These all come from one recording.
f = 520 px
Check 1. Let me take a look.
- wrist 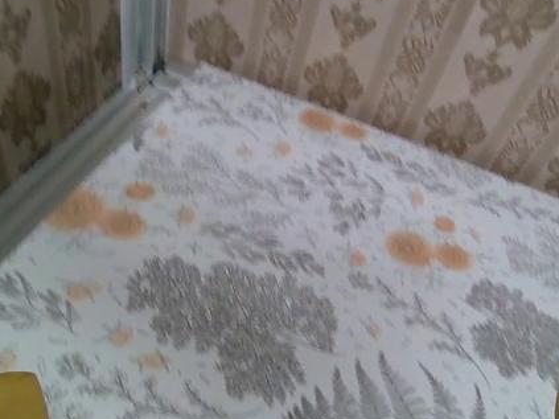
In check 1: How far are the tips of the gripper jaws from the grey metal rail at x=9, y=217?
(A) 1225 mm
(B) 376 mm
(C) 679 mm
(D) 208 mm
B
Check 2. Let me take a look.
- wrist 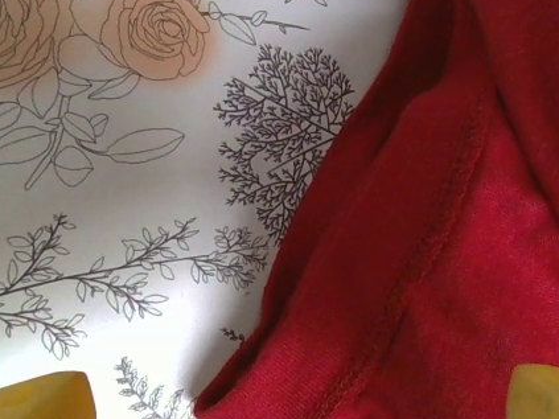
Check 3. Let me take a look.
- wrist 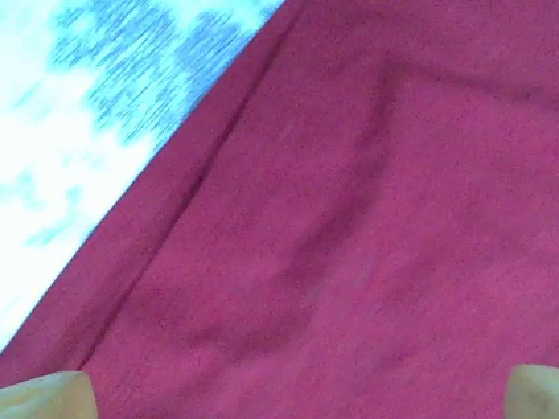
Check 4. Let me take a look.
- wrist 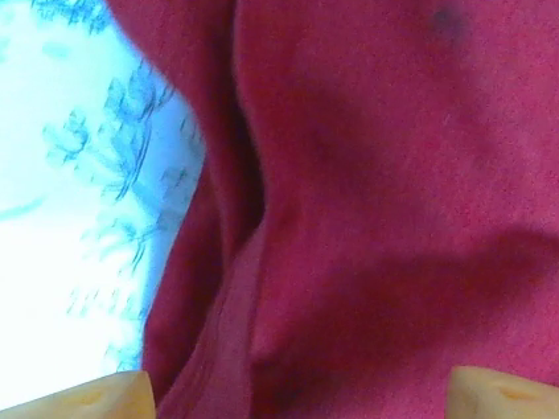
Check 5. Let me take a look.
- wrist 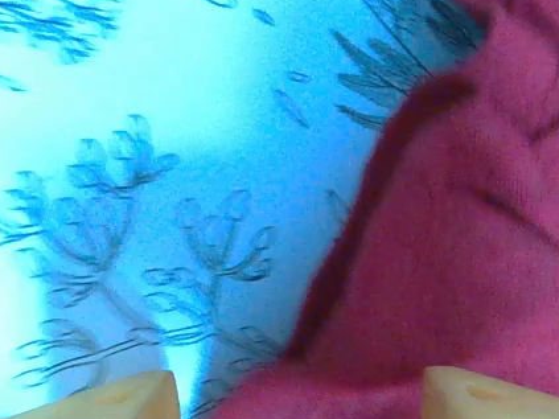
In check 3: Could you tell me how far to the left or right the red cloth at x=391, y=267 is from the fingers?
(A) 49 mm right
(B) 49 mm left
A
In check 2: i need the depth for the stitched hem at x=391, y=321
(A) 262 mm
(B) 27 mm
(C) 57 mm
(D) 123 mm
D
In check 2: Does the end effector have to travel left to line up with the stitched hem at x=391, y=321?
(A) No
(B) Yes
A
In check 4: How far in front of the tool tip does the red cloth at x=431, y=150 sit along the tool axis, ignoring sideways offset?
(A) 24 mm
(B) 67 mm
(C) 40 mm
B
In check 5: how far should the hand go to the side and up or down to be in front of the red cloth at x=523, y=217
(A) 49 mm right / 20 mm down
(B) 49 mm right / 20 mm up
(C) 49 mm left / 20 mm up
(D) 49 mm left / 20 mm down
B
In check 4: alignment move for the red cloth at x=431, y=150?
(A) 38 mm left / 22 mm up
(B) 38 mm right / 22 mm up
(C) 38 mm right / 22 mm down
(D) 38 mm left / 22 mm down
B
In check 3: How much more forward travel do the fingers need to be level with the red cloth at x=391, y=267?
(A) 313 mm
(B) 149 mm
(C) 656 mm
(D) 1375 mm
B
